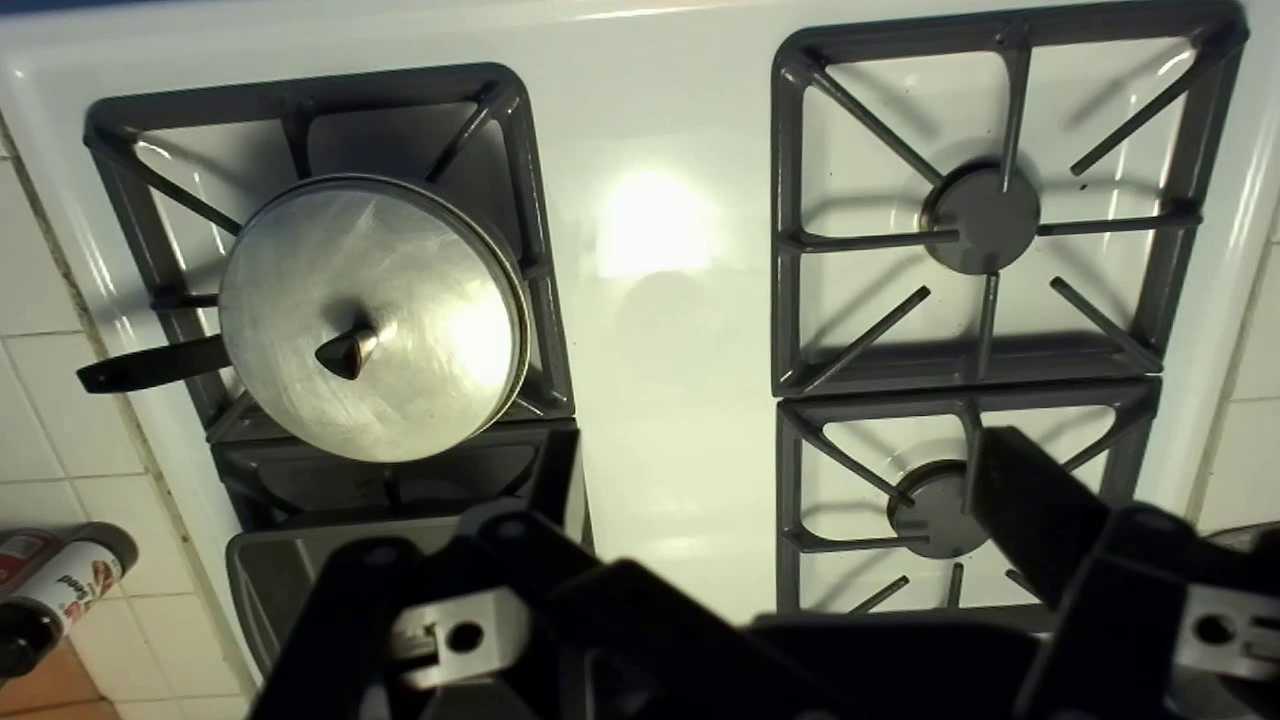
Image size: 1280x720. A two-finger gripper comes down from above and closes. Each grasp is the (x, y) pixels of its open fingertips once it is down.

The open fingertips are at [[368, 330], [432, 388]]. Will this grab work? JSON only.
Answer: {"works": false, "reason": "finger_hits_object"}

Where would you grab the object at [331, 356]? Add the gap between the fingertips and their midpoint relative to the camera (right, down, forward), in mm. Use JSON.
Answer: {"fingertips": [[325, 313], [389, 374]], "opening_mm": 43, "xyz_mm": [-147, -10, 377]}

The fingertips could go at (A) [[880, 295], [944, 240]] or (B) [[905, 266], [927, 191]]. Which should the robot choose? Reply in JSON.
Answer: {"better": "B", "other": "finger_hits_object"}

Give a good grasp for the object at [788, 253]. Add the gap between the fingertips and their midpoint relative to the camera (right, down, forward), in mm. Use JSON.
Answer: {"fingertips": [[858, 254], [863, 211]], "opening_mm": 27, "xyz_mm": [135, -82, 460]}

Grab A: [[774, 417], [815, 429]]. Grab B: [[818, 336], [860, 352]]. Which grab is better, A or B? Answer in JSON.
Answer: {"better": "B", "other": "misses"}

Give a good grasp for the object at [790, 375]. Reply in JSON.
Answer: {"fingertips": [[826, 317], [857, 364]]}

